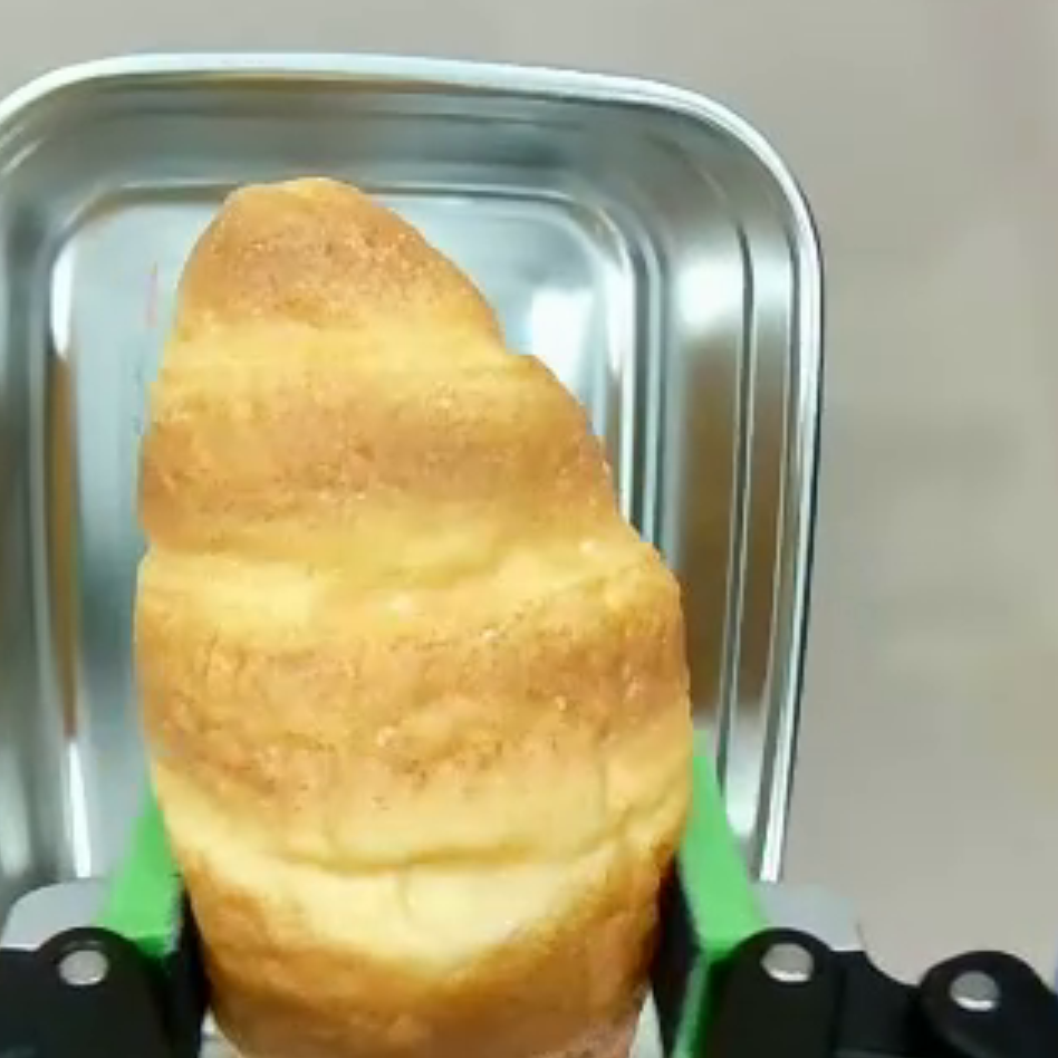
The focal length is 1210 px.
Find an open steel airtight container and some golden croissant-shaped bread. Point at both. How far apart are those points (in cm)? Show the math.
Open steel airtight container: pixel (25, 165), depth ≈ 16.2 cm
Golden croissant-shaped bread: pixel (410, 637), depth ≈ 10.1 cm
Difference across the image ≈ 7.9 cm
Depth difference = 16.2 - 10.1 = 6.1 cm
Straight-line distance = √(difference across the image² + depth difference²) = √(7.9² + 6.1²) = 10.0 cm
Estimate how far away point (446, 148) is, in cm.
18.7
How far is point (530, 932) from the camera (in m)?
0.107
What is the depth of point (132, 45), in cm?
20.0
